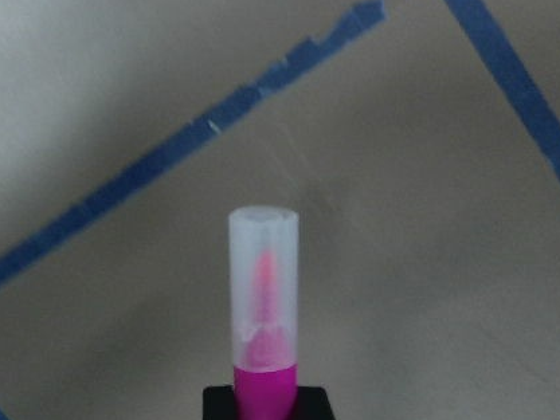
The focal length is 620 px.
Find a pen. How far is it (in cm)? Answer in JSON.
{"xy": [263, 232], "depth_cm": 13.7}
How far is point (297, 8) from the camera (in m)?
0.210
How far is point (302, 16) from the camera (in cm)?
21.1
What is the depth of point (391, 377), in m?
0.248
